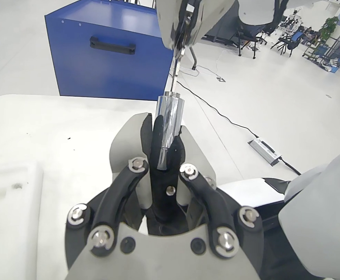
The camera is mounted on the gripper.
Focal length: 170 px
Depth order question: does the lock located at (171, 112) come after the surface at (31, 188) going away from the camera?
No

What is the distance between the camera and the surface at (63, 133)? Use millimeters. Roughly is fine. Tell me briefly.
That's 428 mm.

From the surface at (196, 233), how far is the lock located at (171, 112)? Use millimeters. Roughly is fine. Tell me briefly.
It comes to 72 mm.

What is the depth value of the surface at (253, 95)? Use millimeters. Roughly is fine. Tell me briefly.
Depth: 2491 mm.

